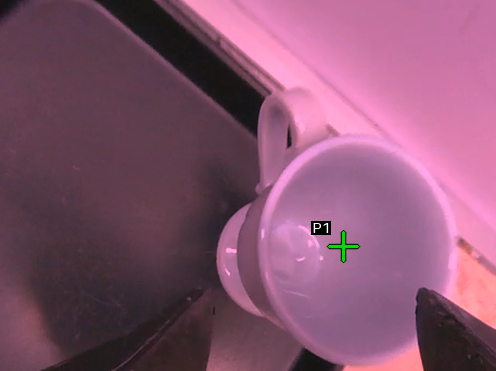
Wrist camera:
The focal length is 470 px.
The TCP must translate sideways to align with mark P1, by 0.014 m right.
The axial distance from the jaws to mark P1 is 0.069 m.
